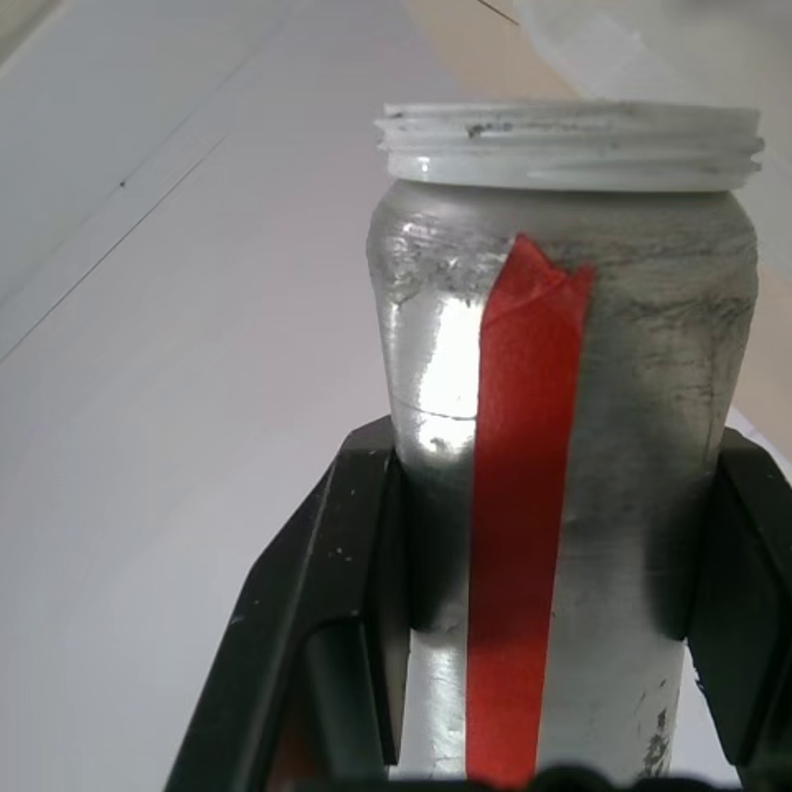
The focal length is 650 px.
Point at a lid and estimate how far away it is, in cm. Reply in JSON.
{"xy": [611, 147], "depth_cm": 6.0}
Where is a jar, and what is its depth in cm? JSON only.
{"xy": [617, 188], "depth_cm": 6.1}
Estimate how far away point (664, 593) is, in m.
0.08
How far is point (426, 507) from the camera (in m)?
0.07
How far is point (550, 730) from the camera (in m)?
0.08
